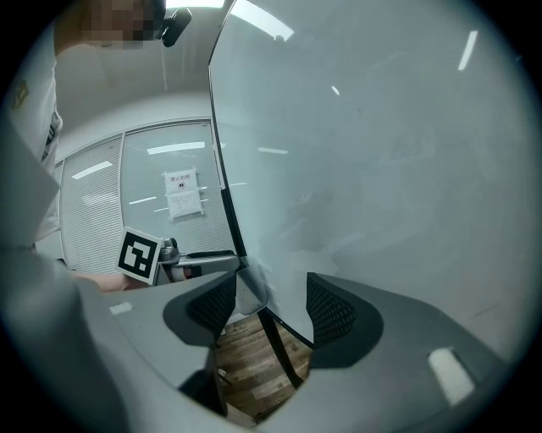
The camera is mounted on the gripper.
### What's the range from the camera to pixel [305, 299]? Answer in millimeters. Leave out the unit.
146

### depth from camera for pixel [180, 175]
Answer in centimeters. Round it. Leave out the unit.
109

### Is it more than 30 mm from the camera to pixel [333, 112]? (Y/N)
Y

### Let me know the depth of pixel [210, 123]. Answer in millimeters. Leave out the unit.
1271

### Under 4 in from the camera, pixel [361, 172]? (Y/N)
Y

